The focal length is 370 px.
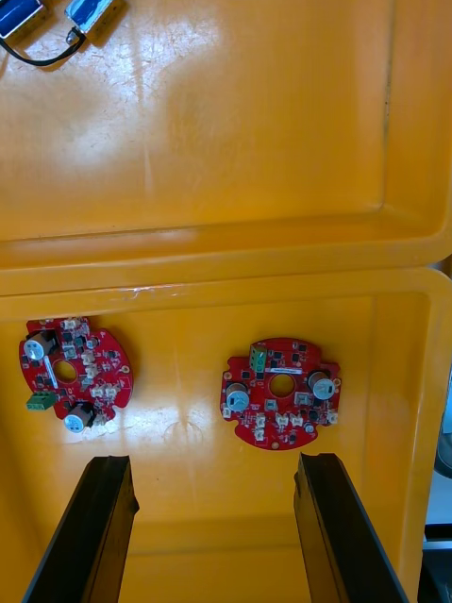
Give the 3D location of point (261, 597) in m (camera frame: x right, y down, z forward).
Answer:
(0.032, 0.263, 0.333)

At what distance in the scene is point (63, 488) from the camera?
329mm

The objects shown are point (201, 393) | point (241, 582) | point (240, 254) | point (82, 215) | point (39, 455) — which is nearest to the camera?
point (240, 254)

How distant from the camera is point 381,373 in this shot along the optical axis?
272 millimetres

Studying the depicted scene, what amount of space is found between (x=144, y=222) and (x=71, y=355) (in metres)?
0.11

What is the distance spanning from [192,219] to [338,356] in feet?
0.49

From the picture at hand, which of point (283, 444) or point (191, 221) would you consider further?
point (283, 444)

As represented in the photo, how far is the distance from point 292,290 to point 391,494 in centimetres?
18.3

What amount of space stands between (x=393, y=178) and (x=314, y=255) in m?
0.09

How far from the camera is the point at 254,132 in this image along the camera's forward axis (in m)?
0.23

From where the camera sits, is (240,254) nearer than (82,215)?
Yes

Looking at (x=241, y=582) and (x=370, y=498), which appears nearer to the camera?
(x=370, y=498)

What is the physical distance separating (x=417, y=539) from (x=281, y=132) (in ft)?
0.96

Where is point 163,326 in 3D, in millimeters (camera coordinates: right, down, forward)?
(-46, 18, 274)

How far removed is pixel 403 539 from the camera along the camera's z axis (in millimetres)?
263

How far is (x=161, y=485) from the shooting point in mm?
328

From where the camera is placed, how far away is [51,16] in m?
0.20

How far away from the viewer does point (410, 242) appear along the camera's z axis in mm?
191

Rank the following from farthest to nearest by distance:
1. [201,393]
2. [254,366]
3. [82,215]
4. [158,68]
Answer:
[201,393], [254,366], [82,215], [158,68]

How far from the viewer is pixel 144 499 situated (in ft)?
1.09

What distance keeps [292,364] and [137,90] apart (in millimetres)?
214

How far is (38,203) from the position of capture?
242 millimetres

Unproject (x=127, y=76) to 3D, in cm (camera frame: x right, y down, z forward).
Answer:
(-5.9, -13.6, 21.7)
